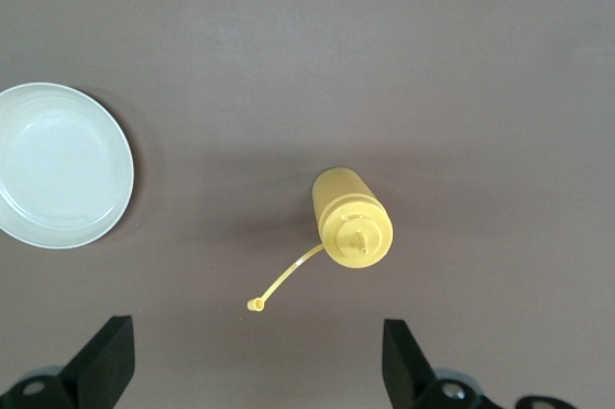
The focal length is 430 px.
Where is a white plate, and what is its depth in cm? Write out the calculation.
Location: (48, 161)
Edge pixels: (49, 84), (49, 247)
Apparent size = 247 - 84 = 163 px
True size ≈ 19.8 cm
Depth = focal length * true size / apparent size = 430 * 19.8 / 163 = 52.2 cm
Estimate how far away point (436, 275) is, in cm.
54.9
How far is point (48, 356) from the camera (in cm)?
57.2
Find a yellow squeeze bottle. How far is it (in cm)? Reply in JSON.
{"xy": [354, 222], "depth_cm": 35.8}
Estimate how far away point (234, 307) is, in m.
0.558
